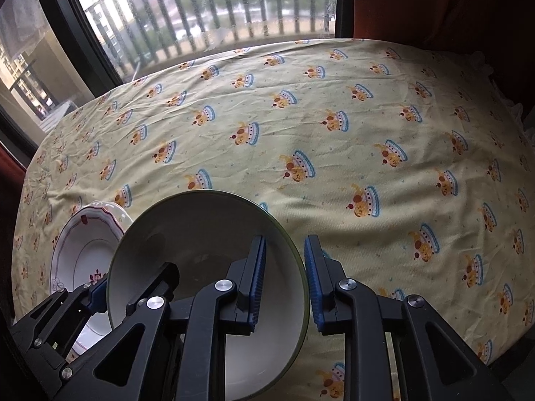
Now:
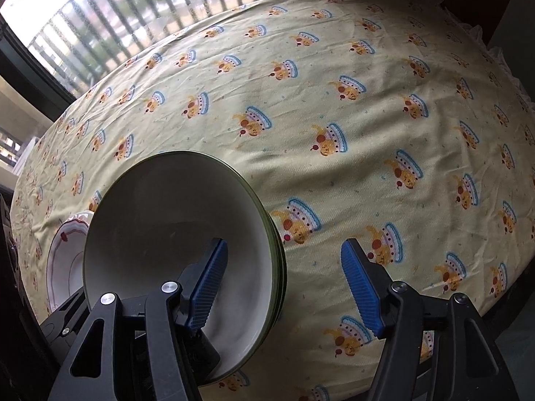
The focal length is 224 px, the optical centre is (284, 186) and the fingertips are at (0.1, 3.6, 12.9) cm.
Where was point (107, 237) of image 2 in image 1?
[139, 246]
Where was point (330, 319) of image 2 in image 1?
[324, 362]
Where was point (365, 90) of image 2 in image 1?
[406, 159]
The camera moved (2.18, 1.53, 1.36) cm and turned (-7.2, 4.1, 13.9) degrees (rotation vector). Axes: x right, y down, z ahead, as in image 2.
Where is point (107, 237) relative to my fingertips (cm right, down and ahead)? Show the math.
In image 1: (139, 246)
Lens distortion: too large to triangulate
Depth by eye ≈ 11.8 cm
Right of the camera ≈ -12.4 cm
Down from the camera ≈ 3.6 cm
Offset = (right, down, depth) − fingertips = (-12.4, 3.6, 11.8) − (0.1, 3.6, 12.9) = (-12.5, 0.0, -1.1) cm
Would closing now pinch that exact spot? no
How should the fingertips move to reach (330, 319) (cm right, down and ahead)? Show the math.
In image 1: (324, 362)
Lens distortion: too large to triangulate
Depth by eye ≈ 16.2 cm
Right of the camera ≈ 3.9 cm
Down from the camera ≈ 11.2 cm
Offset = (right, down, depth) − fingertips = (3.9, 11.2, 16.2) − (0.1, 3.6, 12.9) = (3.8, 7.6, 3.3) cm
Would closing now pinch that exact spot? no
